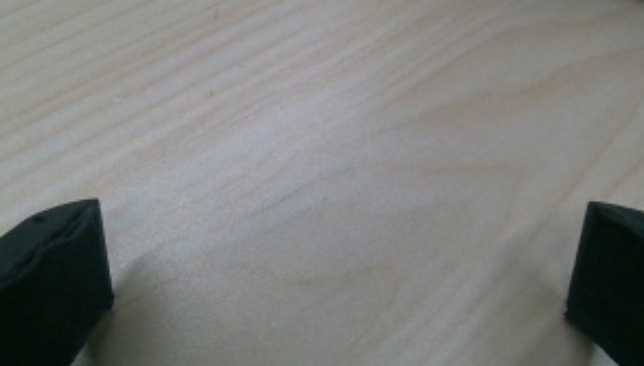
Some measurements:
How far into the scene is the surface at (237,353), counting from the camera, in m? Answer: 0.091 metres.
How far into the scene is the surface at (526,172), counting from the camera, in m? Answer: 0.112 metres.
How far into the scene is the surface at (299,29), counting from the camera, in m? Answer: 0.129 metres.
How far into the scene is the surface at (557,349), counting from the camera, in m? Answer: 0.094 metres.
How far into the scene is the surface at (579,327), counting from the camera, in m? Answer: 0.094 metres.
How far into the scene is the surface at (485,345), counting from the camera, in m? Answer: 0.093 metres.
